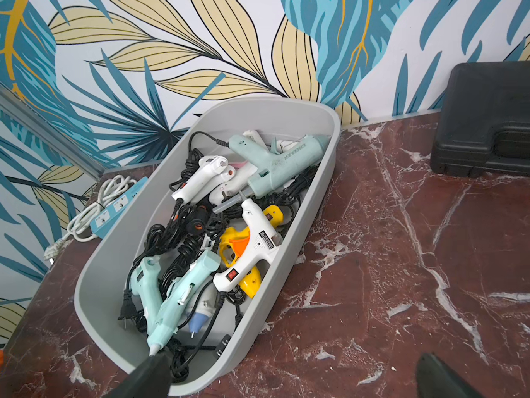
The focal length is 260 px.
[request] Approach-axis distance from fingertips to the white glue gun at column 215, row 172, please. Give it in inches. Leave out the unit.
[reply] 15.1
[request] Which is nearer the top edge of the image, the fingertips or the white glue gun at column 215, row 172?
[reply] the white glue gun at column 215, row 172
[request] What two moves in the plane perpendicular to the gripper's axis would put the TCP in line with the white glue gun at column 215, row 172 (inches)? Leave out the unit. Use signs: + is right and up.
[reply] -5.3, -1.9
